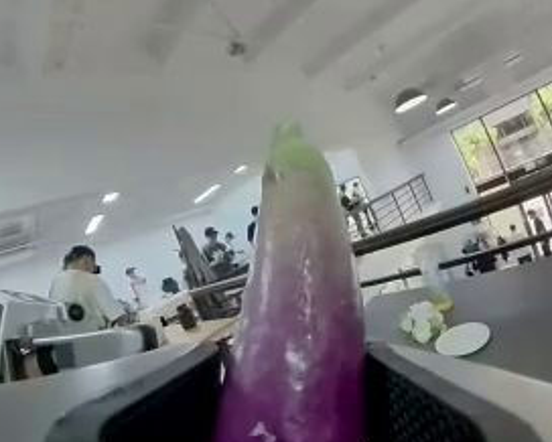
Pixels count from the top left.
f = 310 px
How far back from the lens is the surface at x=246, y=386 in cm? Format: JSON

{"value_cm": 8.6}

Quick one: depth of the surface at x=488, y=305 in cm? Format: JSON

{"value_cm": 80.6}

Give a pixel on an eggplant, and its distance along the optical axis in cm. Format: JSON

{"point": [287, 400], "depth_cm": 8.1}

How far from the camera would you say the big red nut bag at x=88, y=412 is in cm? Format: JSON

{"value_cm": null}

